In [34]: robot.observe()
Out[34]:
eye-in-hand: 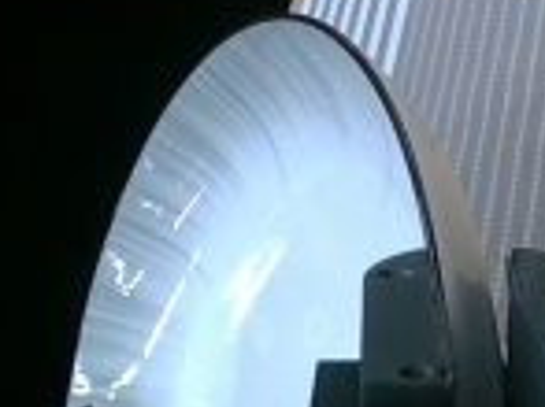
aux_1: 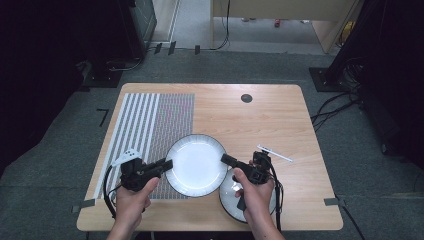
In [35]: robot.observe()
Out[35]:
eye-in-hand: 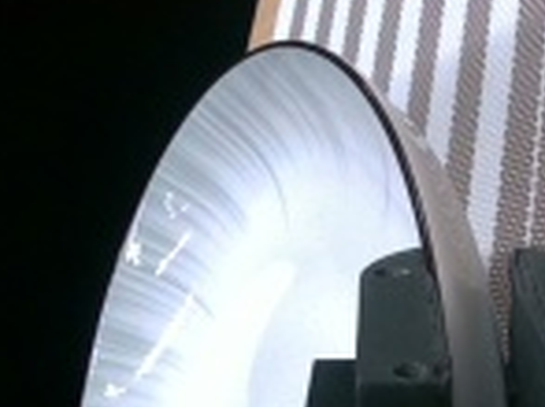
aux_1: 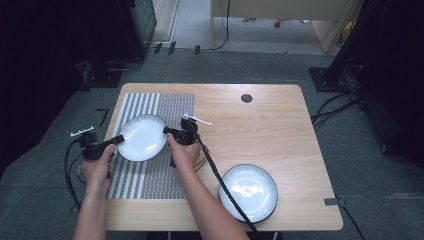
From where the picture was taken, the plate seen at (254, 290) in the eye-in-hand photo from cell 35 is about 0.197 m away.
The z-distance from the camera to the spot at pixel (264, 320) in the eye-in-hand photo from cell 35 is 0.194 m.
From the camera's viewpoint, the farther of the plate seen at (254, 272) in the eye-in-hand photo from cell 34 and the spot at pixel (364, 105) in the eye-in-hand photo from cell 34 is the plate seen at (254, 272) in the eye-in-hand photo from cell 34.
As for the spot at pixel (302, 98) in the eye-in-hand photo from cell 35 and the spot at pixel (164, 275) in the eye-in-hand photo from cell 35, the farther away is the spot at pixel (164, 275) in the eye-in-hand photo from cell 35.
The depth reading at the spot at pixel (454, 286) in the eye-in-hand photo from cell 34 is 0.093 m.
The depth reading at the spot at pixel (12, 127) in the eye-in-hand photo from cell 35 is 0.945 m.
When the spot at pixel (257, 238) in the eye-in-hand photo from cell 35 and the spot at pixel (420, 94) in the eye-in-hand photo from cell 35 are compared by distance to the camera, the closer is the spot at pixel (257, 238) in the eye-in-hand photo from cell 35.
